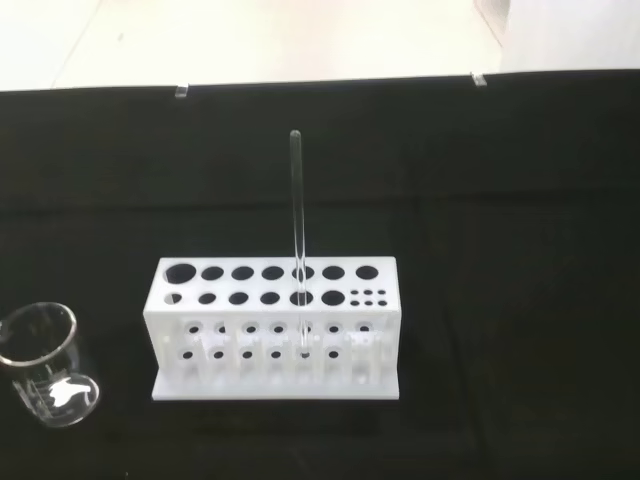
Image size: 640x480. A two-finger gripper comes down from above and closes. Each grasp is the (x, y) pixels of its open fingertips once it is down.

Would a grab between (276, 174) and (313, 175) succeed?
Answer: Yes

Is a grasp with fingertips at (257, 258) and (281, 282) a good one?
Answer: No

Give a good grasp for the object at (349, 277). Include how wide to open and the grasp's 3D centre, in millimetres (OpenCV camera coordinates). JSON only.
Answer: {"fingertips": [[272, 158], [305, 184]], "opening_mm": 46, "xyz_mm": [-27, -55, 481]}

